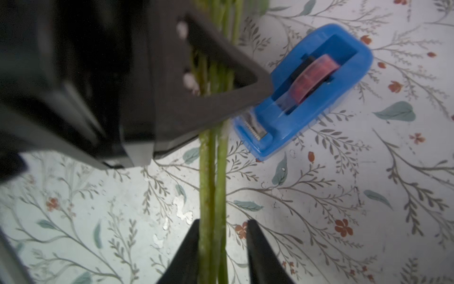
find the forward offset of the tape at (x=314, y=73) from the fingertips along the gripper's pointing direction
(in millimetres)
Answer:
65 mm
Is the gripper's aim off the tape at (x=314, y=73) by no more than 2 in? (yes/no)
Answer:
no
